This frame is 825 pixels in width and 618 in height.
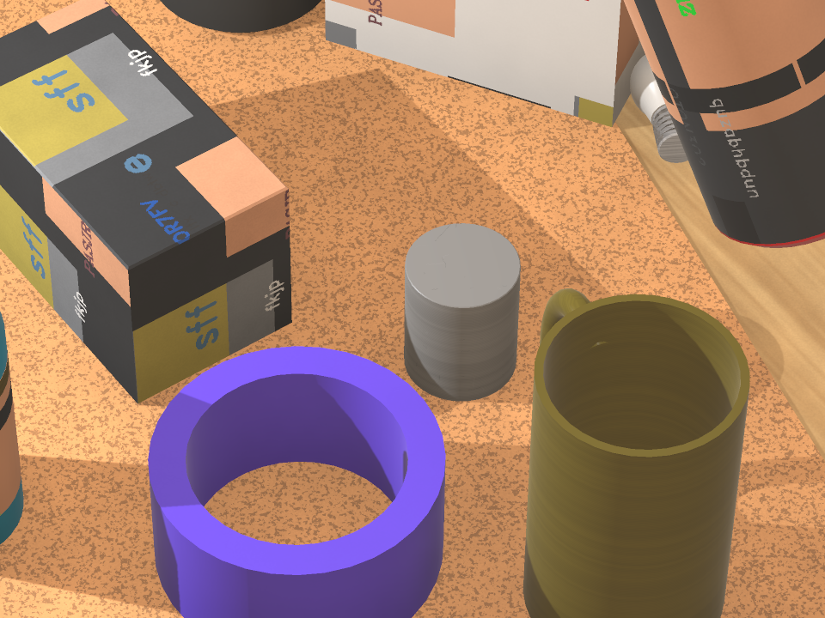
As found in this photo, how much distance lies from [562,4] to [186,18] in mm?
162

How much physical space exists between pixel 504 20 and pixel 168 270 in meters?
0.20

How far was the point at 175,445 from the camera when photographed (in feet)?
4.11

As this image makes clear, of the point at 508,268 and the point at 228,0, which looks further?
the point at 228,0

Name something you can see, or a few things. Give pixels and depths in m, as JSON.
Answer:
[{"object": "mug", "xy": [623, 499], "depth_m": 1.181}]

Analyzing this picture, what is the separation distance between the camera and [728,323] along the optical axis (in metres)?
1.36

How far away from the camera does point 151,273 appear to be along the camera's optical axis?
128.3cm

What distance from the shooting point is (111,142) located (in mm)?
1314

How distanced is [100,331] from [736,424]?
264mm

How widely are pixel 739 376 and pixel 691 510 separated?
0.152 feet

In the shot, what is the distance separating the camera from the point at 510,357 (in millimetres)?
1327

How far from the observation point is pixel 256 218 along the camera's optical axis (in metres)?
1.30

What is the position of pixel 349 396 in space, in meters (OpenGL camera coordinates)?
(-0.022, -0.031, -1.277)

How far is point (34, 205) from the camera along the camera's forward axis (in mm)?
1323

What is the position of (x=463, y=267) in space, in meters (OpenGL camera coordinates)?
(0.018, 0.015, -1.304)

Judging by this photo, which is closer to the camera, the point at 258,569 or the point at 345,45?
the point at 258,569

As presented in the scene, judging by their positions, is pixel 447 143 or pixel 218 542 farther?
pixel 447 143

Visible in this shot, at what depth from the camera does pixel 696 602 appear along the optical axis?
48.55 inches
